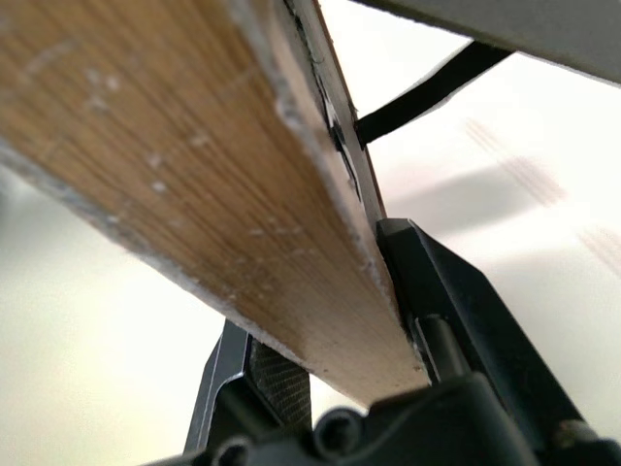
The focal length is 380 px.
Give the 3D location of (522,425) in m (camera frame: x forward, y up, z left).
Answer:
(0.065, -0.033, -0.037)

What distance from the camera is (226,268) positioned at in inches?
2.73

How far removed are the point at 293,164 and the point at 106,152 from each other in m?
0.026

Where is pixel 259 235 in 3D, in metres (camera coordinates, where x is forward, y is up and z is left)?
(0.065, 0.000, 0.008)

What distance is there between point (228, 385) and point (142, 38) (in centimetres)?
5.5

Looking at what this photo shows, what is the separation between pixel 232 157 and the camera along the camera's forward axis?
5.4cm

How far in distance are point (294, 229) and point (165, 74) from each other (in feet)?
0.102

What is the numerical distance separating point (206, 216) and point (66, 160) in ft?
0.068

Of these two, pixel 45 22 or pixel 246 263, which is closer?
pixel 45 22

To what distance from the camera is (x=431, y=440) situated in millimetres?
51

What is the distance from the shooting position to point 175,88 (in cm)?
4.6

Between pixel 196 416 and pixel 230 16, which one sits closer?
pixel 230 16

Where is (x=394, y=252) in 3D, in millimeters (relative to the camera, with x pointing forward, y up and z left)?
(76, -4, -18)

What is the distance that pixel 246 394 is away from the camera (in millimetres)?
67

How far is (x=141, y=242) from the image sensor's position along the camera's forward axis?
64mm

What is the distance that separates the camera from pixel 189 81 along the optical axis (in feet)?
0.151

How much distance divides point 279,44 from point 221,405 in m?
0.058

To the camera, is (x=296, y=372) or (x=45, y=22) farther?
(x=296, y=372)

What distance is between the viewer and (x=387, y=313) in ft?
0.223

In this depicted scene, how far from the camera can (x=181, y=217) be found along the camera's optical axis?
0.061 meters

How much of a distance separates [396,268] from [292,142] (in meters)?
0.033
